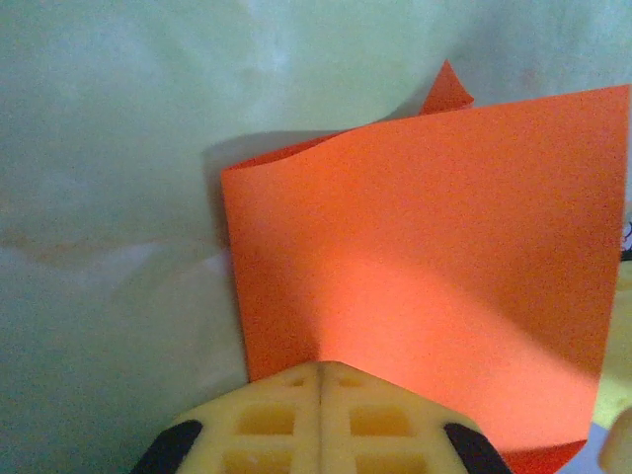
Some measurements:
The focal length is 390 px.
the broad panel seen at (x=425, y=247) vs point (x=186, y=225) farther: The broad panel seen at (x=425, y=247).
point (x=269, y=63) depth: 6.3 cm.
camera-to-point (x=426, y=183) distance: 8.5 cm.
depth at point (x=309, y=351): 8.3 cm.
point (x=406, y=359) distance to camera: 9.8 cm.
the broad panel seen at (x=425, y=247)–point (x=448, y=360) distance: 3.4 cm.
straight-line distance point (x=269, y=63) to point (x=309, y=351): 5.7 cm.
depth to point (x=543, y=407): 11.3 cm.
